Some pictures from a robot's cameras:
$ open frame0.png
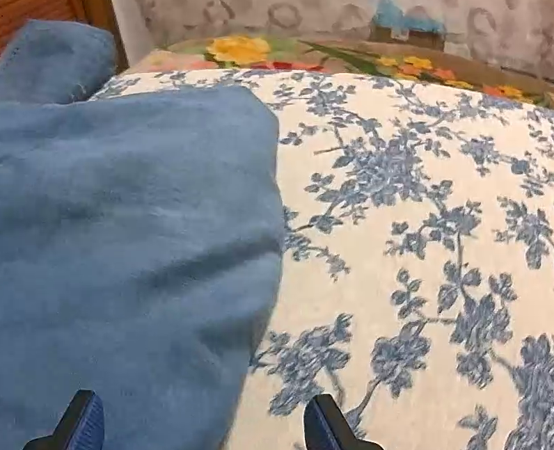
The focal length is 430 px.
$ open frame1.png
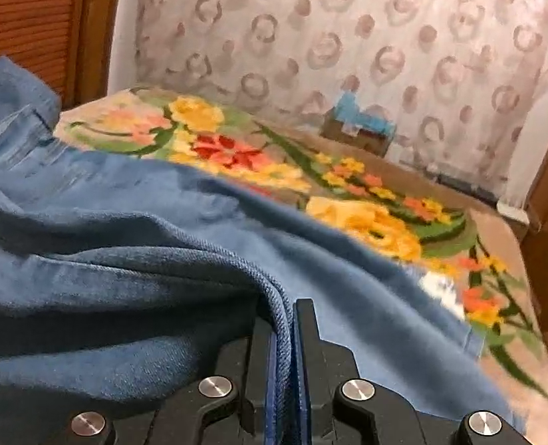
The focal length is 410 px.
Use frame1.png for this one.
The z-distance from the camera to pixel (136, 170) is 413 millimetres.
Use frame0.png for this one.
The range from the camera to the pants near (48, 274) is 160 millimetres.
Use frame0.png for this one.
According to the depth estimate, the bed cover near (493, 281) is 199 millimetres from the camera.
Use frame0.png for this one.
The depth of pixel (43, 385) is 124 millimetres.
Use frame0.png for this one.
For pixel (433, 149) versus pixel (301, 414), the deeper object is pixel (433, 149).
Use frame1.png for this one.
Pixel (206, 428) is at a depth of 71 millimetres.
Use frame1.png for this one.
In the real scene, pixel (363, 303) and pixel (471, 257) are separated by 809 millimetres, point to point.
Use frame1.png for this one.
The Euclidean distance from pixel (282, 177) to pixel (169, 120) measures 437 millimetres.
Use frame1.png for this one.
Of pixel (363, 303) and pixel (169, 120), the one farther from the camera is pixel (169, 120).
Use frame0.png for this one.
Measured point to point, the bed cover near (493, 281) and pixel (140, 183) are 180 millimetres apart.
